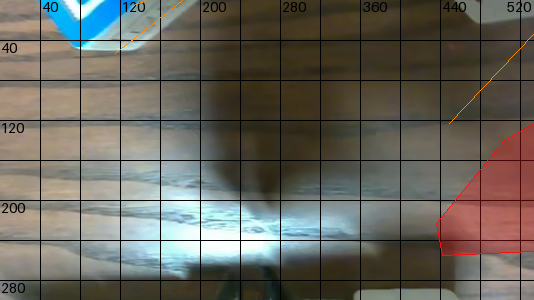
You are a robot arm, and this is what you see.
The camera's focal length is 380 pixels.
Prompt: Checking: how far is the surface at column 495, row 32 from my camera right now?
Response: Approx. 0.100 m

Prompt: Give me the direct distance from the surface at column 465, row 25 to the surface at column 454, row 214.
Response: Approx. 0.052 m

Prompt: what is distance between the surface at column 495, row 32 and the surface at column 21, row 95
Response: Approx. 0.133 m

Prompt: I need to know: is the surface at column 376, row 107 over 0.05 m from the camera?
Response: Yes

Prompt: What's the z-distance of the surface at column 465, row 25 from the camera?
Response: Approx. 0.100 m

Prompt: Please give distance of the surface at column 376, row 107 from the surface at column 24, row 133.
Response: Approx. 0.106 m

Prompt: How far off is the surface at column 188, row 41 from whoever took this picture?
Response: Approx. 0.105 m

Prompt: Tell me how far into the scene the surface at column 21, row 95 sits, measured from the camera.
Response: Approx. 0.112 m

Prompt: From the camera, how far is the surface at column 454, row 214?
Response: Approx. 0.112 m

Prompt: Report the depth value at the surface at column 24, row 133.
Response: Approx. 0.115 m

